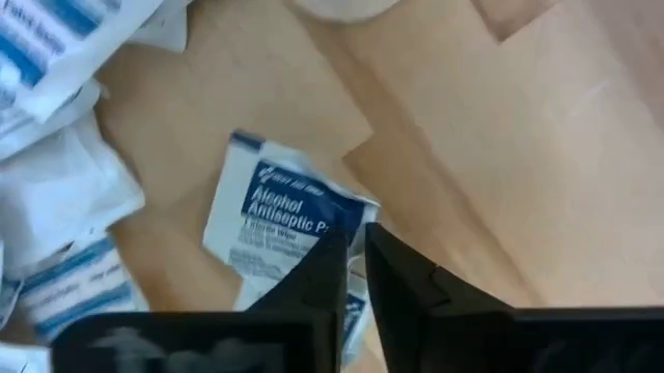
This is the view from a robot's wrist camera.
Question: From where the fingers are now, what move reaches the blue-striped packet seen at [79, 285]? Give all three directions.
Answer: 9.5 cm to the left / 1.5 cm down / 0.3 cm back

